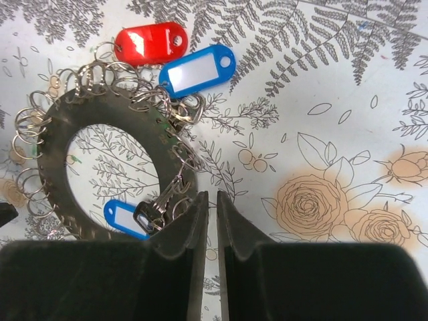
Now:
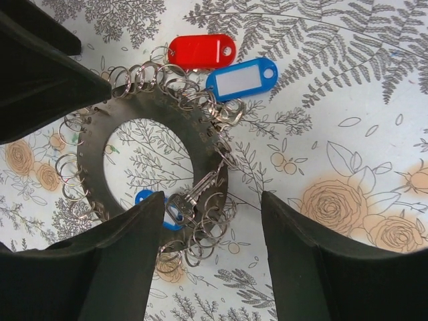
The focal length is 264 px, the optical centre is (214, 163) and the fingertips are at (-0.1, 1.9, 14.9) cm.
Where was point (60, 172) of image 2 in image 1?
[23, 188]
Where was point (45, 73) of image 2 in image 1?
out of view
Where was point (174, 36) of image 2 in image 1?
[119, 29]
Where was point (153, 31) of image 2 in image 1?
[97, 25]
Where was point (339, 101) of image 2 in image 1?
[306, 87]
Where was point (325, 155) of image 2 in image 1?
[296, 148]
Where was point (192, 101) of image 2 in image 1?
[147, 100]
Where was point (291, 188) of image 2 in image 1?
[263, 187]
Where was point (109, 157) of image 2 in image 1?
[71, 168]
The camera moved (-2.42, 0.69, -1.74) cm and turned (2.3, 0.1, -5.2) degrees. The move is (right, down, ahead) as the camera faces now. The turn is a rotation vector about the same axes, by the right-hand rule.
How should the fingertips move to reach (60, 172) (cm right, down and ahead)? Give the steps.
Same point in image 1: (23, 188)
Lens distortion: small
Corrected for the turn = (23, 188) rotated by (-2.3, -0.1, 5.2) degrees = (20, 181)
Shift in x = 20 - 60 = -40 px
Pixels from centre = 20 - 214 = -194 px
Depth = (focal length * move right - pixels from centre * move ahead) / shift = (264 * (-2.42) - (-194) * (-1.74)) / (-40) = (-638.88 - 337.56) / (-40) = -976.44 / (-40) = 24.4 cm
Right of the camera ≈ -14.4 cm
Down from the camera ≈ 0.9 cm
From the fingertips = (right, down, depth) - fingertips = (-14.4, 0.9, 24.4) - (-0.1, 1.9, 14.9) = (-14.3, -1.0, 9.5) cm
Would closing now pinch that exact spot? no
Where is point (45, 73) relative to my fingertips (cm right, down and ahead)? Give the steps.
Same point in image 1: out of view, so can't triangulate
Estimated depth ≈ 14.2 cm
Right of the camera = (x - centre x) * depth / focal length = (45 - 214) * 14.2 / 264 = -9.1 cm
Down from the camera = (y - centre y) * depth / focal length = (73 - 163) * 14.2 / 264 = -4.8 cm
From the fingertips = (right, down, depth) - fingertips = (-9.1, -4.8, 14.2) - (-0.1, 1.9, 14.9) = (-9.0, -6.7, -0.7) cm
Would closing now pinch that exact spot? no
